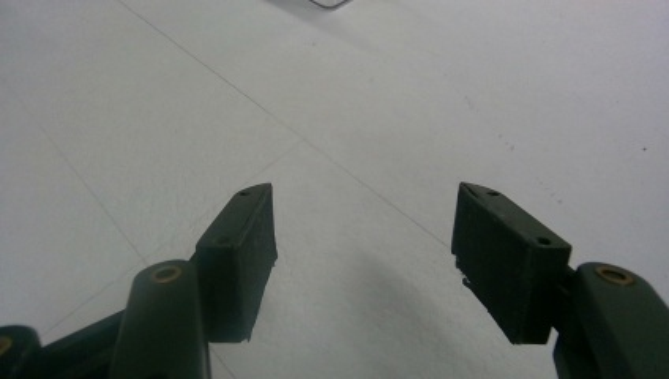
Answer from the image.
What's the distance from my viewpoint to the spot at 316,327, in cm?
Maybe 13.1 cm.
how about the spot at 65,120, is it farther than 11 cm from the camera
Yep.
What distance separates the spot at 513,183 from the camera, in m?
I'd say 0.167 m.
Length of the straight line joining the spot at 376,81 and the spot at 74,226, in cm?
approx 17.4 cm
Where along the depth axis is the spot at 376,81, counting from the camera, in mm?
208 mm from the camera.
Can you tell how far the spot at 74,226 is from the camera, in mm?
The camera is 154 mm from the spot at 74,226.
